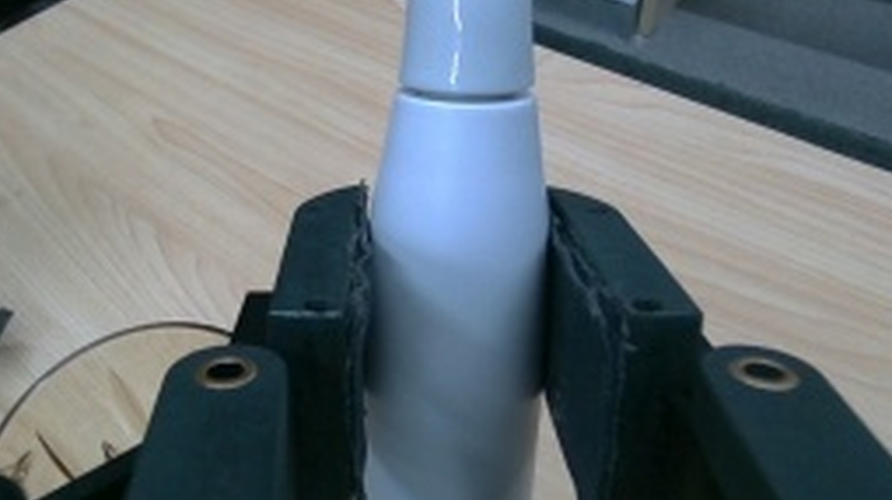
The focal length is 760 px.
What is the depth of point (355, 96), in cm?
43.3
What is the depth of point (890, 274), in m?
0.326
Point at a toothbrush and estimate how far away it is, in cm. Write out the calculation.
Position in the image: (463, 239)
Edges: (372, 199), (546, 206)
Span in pixels = sqrt((546 - 372)^2 + (206 - 199)^2) = 174 px
Physical span ≈ 2.1 cm
Depth = focal length * physical span / span in pixels = 760 * 2.1 / 174 = 9.2 cm
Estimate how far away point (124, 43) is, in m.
0.484
